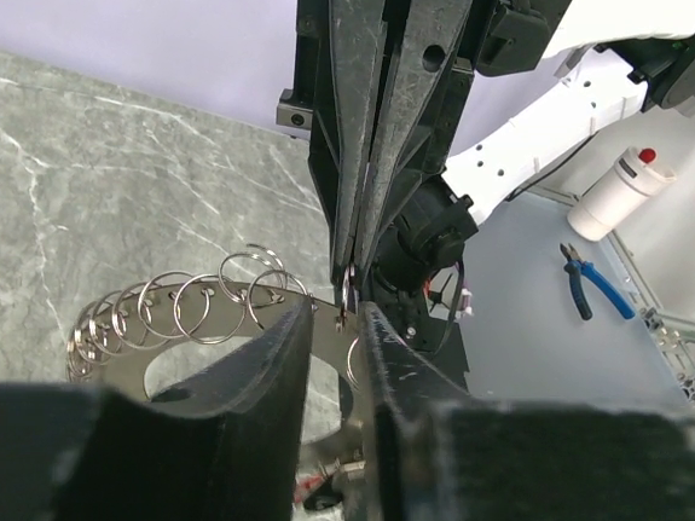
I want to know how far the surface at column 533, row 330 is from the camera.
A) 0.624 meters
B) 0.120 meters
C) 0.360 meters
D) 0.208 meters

A

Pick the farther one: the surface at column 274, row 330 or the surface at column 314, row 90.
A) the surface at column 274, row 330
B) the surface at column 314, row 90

B

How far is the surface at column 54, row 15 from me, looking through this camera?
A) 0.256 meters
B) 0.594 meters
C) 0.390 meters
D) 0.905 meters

B

